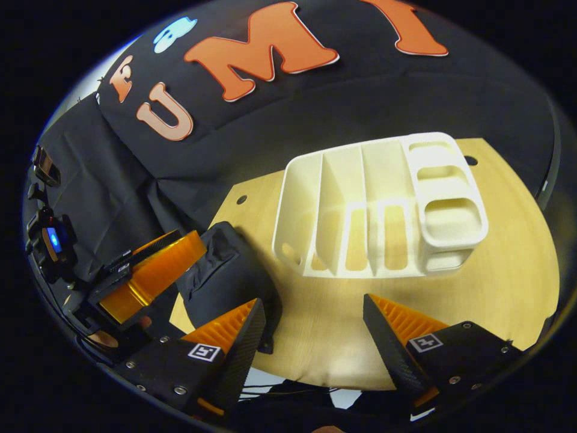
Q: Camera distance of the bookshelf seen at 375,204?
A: approx. 38.9 cm
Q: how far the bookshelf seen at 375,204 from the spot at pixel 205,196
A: approx. 89.5 cm
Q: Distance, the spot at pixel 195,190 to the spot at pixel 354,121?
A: approx. 87.9 cm
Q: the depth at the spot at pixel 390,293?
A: approx. 27.6 cm
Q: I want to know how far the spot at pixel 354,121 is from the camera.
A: approx. 44.0 cm
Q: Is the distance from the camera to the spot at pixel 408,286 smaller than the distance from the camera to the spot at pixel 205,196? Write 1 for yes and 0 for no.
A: 1
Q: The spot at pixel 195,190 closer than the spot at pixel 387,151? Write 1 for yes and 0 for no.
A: 0
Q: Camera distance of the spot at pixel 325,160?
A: approx. 34.4 cm
